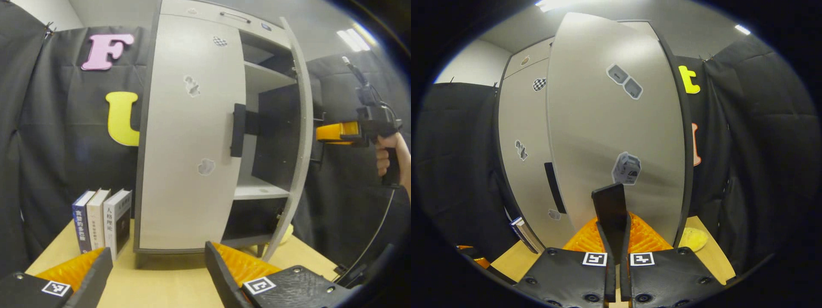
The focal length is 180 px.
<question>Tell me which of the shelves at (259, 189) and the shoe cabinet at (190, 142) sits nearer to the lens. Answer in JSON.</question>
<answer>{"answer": "shoe cabinet"}</answer>
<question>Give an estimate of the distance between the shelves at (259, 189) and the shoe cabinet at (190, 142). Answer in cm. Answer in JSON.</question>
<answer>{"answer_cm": 36.1}</answer>
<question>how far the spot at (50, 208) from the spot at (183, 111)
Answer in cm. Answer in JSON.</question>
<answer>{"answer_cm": 94.9}</answer>
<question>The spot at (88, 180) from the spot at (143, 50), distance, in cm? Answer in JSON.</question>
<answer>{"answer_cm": 96.0}</answer>
